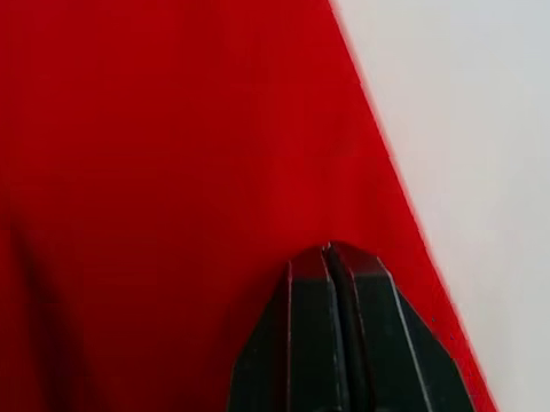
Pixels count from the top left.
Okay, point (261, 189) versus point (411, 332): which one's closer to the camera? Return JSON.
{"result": "point (411, 332)"}
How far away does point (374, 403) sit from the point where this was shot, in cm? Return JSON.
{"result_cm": 5.5}
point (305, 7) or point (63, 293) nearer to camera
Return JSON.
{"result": "point (63, 293)"}
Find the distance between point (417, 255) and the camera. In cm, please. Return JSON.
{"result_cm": 9.9}
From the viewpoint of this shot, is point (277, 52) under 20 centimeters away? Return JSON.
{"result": true}
